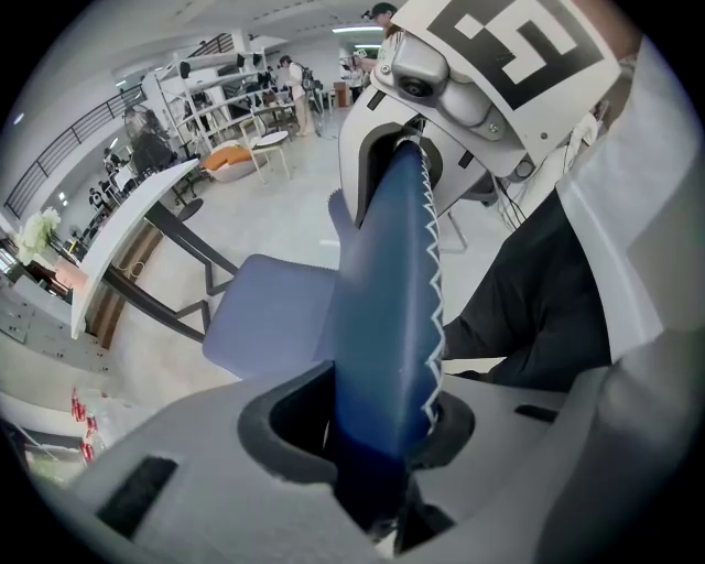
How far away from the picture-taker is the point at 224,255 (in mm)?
1144

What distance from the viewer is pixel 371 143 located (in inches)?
3.79

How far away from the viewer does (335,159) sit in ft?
5.978

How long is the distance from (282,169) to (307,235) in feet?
4.342

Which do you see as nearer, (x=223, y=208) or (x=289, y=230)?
(x=289, y=230)

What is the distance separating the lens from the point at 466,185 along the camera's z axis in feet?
0.297

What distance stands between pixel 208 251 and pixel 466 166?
38.69 inches

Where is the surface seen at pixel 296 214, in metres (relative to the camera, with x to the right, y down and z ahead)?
(-0.447, -0.562, 1.312)

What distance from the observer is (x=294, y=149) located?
210.0 centimetres

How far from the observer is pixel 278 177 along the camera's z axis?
1662 mm

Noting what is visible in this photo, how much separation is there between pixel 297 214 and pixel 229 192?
3.930ft

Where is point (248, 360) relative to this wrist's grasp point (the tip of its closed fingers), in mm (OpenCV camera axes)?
(-251, 139, 230)

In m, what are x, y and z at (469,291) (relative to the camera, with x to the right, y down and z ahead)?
(0.779, 0.070, 0.942)

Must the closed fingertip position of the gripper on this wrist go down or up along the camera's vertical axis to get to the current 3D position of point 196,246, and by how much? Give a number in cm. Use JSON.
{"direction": "up", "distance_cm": 21.7}

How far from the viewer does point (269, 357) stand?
34.7 centimetres

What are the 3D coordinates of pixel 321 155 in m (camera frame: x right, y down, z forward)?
(-0.383, -1.668, 1.895)

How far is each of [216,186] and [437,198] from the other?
9.316ft

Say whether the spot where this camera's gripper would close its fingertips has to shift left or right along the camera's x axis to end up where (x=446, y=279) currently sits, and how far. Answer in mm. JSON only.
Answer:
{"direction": "right", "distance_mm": 626}

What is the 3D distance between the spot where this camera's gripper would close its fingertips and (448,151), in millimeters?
150

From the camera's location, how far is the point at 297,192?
4.850 feet

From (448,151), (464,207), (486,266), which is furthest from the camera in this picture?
(464,207)

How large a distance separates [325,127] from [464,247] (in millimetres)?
3504

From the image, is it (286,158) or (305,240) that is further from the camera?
(286,158)

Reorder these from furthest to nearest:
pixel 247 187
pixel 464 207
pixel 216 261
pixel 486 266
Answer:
pixel 247 187 → pixel 464 207 → pixel 486 266 → pixel 216 261

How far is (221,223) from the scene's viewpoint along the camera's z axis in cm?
134.5

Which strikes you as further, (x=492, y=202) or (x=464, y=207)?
(x=464, y=207)

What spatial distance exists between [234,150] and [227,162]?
235 millimetres
